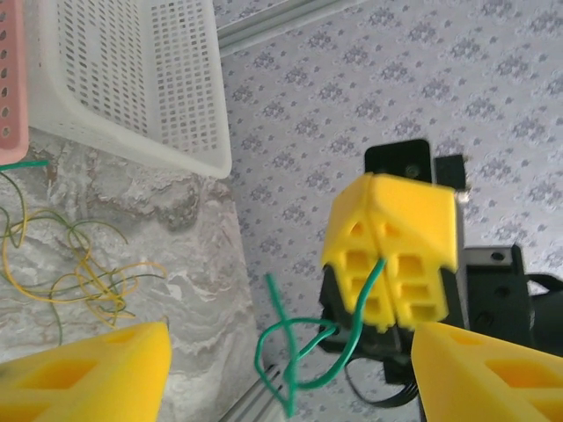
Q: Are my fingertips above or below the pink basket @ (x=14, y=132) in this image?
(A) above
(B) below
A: B
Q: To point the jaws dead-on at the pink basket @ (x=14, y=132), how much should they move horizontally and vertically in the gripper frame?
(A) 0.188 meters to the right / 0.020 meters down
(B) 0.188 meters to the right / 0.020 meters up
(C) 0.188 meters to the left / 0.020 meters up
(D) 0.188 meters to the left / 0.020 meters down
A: C
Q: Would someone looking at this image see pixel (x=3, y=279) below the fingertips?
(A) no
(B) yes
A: A
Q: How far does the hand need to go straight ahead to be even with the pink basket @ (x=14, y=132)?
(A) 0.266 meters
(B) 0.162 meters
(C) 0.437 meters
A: B
